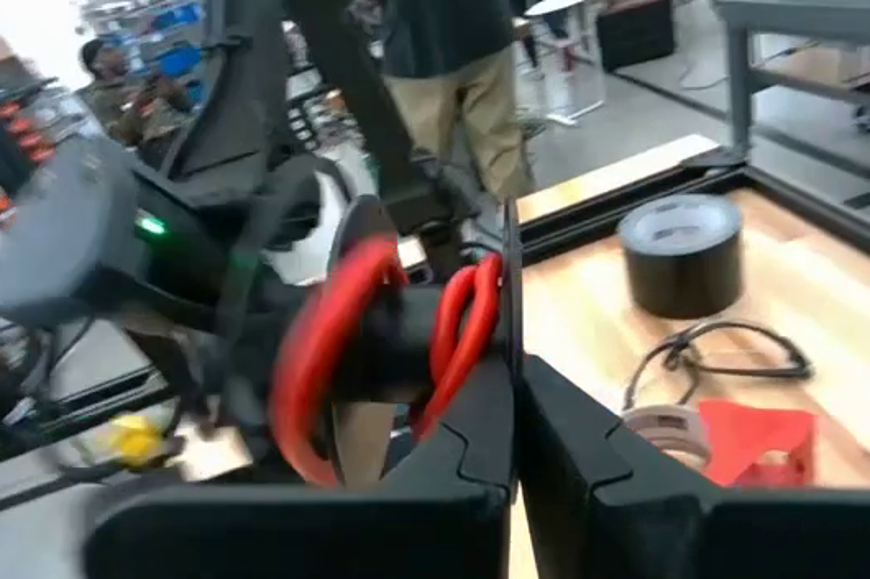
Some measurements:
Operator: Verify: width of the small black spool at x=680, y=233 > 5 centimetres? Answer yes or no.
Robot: Yes.
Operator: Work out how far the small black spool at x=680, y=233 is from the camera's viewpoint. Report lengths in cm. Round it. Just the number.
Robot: 47
